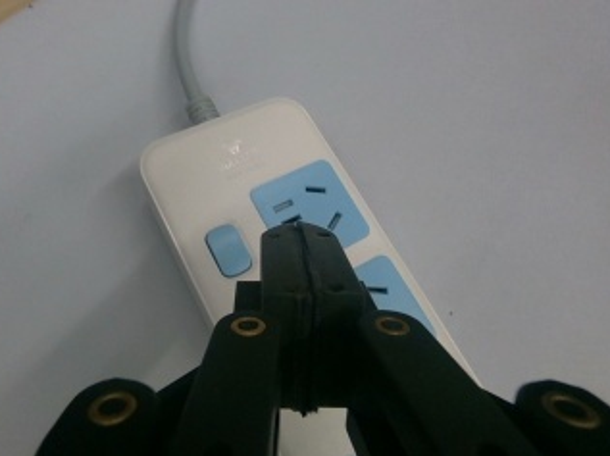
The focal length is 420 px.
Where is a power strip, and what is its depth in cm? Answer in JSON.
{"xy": [243, 176], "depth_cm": 15.2}
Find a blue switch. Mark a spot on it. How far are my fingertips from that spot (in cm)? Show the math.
Where the fingertips would meet: at (291, 258), depth ≈ 11.4 cm
Blue switch: at (224, 239), depth ≈ 14.3 cm
Ahead = object depth − fingertip depth = 14.3 − 11.4 = 2.9 cm
Right of the fingertips ≈ -2.1 cm
Down from the fingertips ≈ -0.5 cm
Straight-line distance = √(ahead² + right² + down²) = √(2.9² + (-2.1)² + (-0.5)²) = 3.6 cm
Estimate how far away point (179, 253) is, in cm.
14.1
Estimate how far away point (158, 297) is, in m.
0.162
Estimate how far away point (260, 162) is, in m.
0.155
